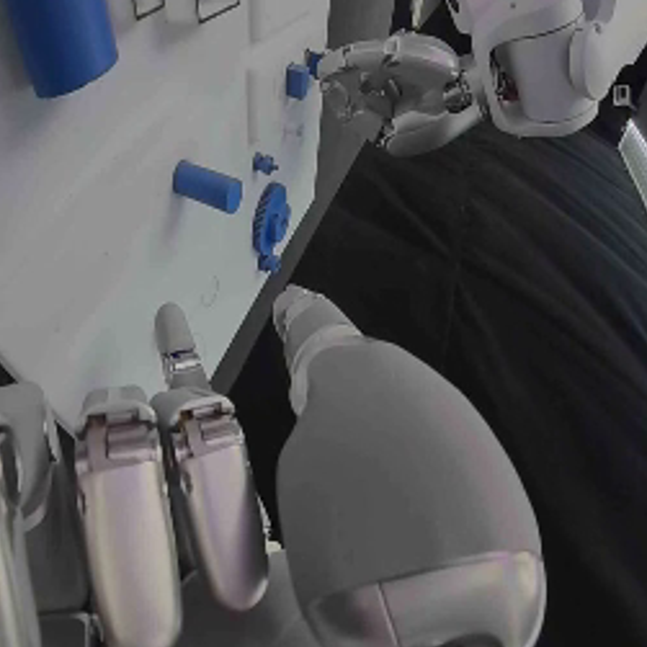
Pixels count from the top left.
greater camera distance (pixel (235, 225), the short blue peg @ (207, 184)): pixel (235, 225)
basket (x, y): basket not found
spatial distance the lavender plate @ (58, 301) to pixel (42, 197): not in this picture
